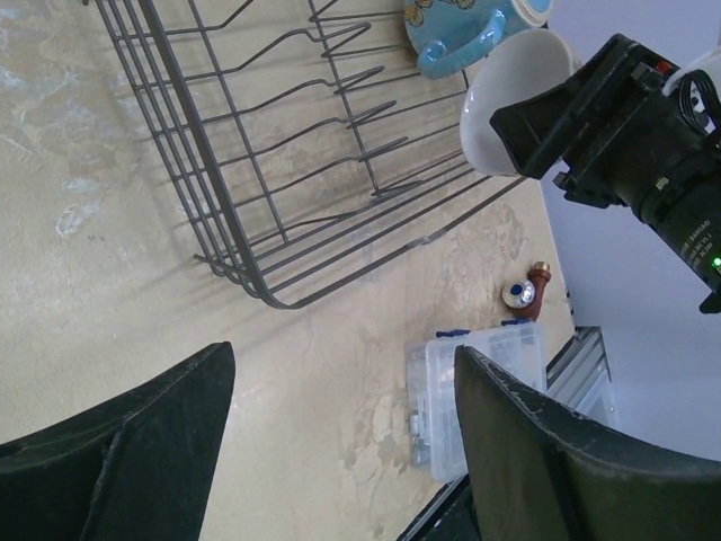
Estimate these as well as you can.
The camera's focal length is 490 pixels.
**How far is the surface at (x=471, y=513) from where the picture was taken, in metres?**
The surface at (x=471, y=513) sits about 0.530 m away.

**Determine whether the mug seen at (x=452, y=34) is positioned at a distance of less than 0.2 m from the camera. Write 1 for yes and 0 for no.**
0

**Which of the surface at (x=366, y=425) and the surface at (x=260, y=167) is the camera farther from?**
Looks like the surface at (x=366, y=425).

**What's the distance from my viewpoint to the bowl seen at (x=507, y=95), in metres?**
The bowl seen at (x=507, y=95) sits about 0.382 m away.

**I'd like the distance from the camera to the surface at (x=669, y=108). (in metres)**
Looks like 0.284 m.

